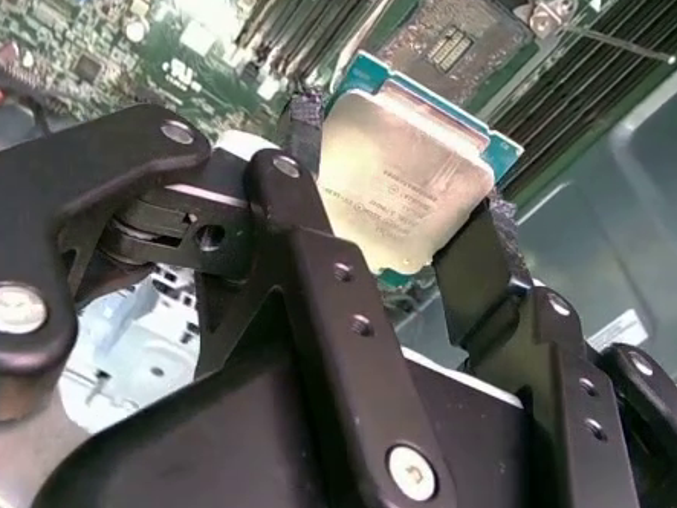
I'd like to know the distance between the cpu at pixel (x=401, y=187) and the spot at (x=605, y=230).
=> 0.16 m
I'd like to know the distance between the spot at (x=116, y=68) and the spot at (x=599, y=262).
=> 0.24 m
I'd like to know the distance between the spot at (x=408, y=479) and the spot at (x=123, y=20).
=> 0.27 m
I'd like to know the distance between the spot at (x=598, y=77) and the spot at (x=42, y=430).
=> 0.28 m
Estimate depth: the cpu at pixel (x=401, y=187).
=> 0.14 m
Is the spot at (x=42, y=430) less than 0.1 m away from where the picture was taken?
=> Yes
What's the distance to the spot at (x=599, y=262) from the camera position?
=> 0.26 m
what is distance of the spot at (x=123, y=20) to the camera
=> 0.27 m
